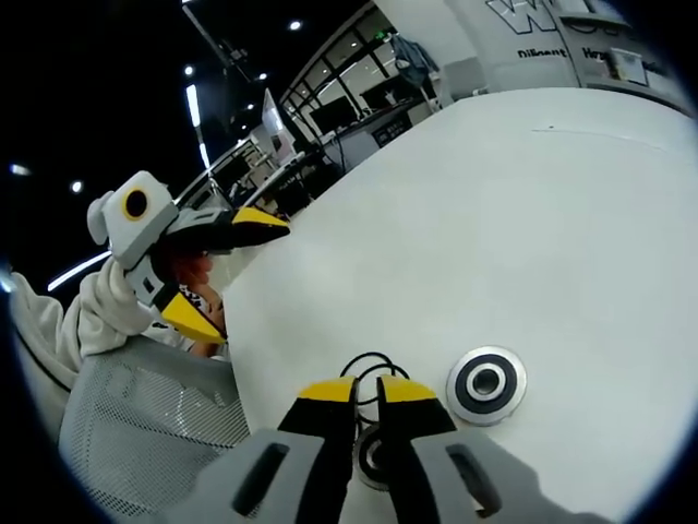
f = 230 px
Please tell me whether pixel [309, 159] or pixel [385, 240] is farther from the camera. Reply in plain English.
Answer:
Pixel [309, 159], by depth.
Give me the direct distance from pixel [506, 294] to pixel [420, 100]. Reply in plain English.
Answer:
I'd say 97.3 in.
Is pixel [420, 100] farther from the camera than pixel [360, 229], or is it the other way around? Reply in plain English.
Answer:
Farther: pixel [420, 100]
